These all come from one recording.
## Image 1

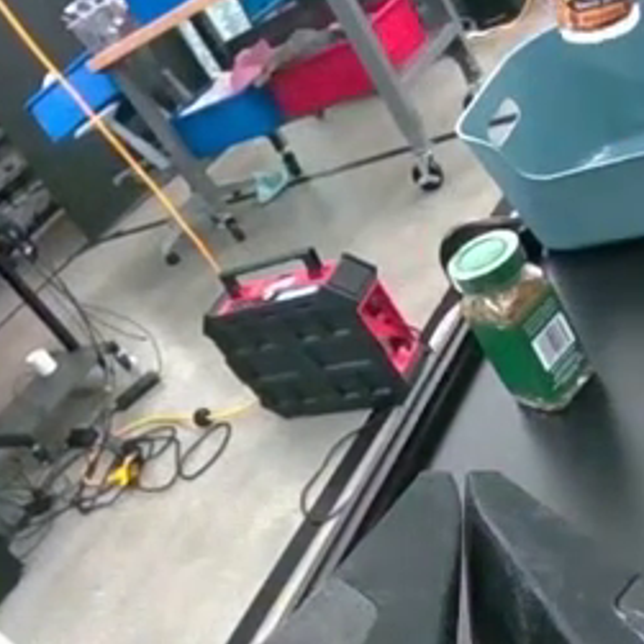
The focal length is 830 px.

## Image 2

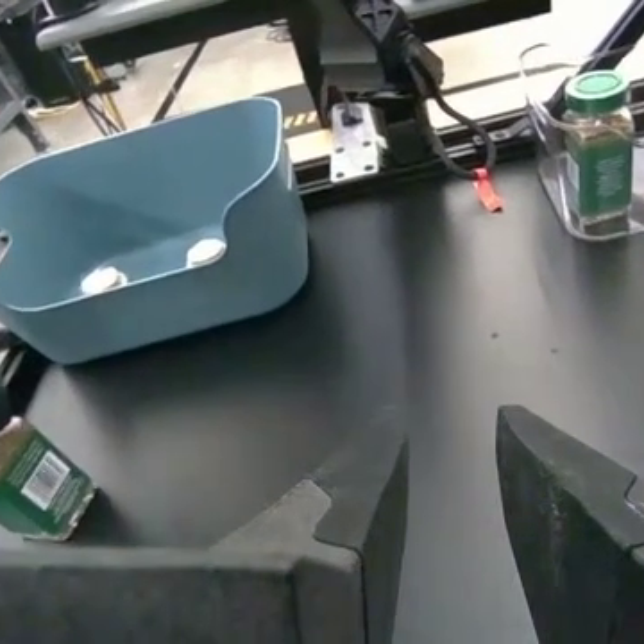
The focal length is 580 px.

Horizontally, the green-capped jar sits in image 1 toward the right.
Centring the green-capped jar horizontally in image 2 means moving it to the left.
